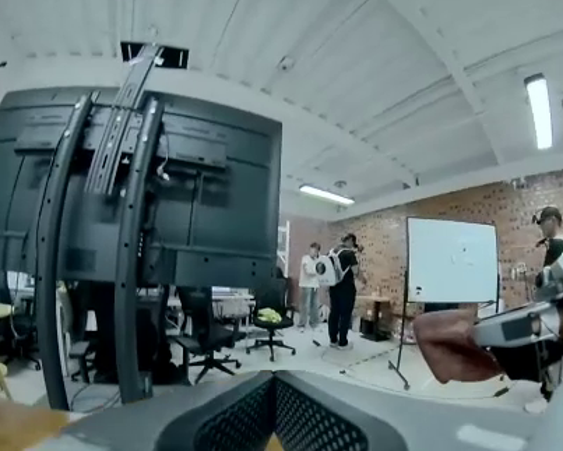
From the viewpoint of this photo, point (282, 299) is 112.8 in away.
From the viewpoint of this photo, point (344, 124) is 102.5 in away.
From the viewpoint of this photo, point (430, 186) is 126.6 in away.
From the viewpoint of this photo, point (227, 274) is 23.5 in away.
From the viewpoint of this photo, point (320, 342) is 115.3 in away.
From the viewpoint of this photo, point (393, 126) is 97.1 in away.
